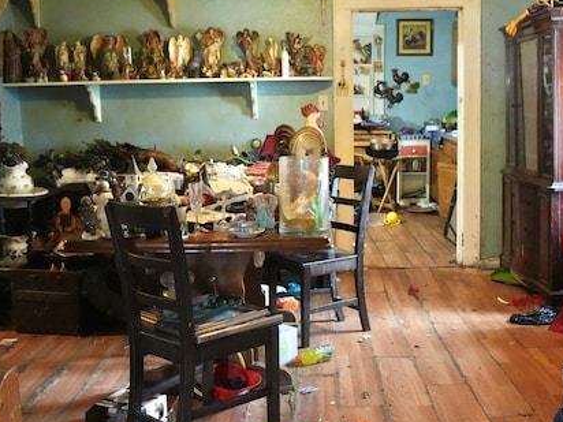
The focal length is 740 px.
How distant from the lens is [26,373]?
3.57 m

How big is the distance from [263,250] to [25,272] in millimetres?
1894

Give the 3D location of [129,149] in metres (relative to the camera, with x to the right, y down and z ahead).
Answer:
(-1.04, -0.42, 5.13)

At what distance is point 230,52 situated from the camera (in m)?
5.33

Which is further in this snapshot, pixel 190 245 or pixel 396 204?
pixel 396 204

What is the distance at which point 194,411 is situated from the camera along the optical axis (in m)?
2.49

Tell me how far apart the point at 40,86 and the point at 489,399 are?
3823 millimetres

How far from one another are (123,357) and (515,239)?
2.64 metres

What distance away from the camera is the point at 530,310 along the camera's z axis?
420 centimetres

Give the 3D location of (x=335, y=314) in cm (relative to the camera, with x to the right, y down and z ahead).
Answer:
(31, 60, 428)

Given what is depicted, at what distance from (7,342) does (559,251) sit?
308 centimetres

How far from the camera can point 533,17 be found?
432cm

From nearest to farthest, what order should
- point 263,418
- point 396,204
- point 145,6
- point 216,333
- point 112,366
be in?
1. point 216,333
2. point 263,418
3. point 112,366
4. point 145,6
5. point 396,204

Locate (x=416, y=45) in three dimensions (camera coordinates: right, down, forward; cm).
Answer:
(160, -197, 871)

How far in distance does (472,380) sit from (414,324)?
86cm

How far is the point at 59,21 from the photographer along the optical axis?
5.33 meters

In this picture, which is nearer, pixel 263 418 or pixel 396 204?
pixel 263 418

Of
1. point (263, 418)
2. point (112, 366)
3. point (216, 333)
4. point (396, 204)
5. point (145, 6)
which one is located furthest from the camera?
point (396, 204)

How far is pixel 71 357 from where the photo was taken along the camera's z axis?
12.4ft

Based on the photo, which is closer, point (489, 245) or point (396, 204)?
point (489, 245)

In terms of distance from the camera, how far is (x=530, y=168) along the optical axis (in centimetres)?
461

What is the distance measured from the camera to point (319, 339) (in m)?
3.93

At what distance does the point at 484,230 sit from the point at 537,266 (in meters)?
0.95
